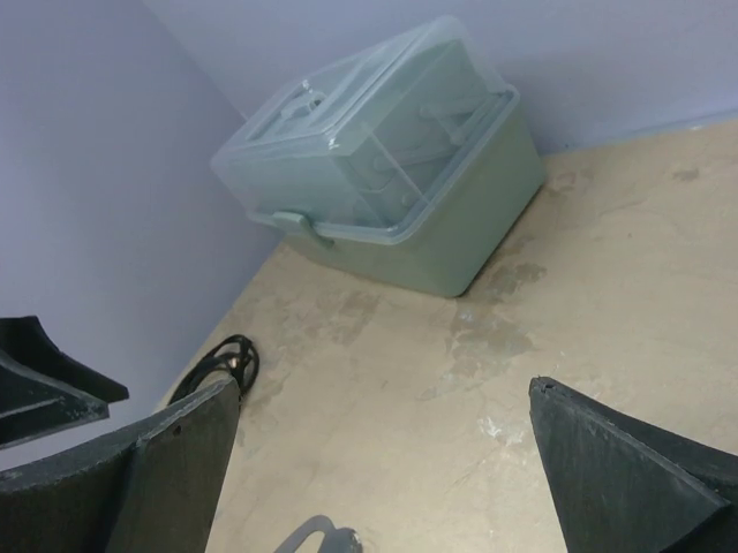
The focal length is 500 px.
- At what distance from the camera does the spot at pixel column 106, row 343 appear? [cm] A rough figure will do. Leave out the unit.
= 81
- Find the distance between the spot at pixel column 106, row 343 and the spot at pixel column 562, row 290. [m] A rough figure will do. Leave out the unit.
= 0.70
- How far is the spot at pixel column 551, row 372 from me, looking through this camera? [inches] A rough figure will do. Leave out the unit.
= 15
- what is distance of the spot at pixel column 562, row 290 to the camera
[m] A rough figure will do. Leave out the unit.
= 0.44
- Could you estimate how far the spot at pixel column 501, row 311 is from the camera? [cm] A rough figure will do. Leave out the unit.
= 47
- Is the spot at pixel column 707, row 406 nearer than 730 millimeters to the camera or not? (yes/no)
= yes
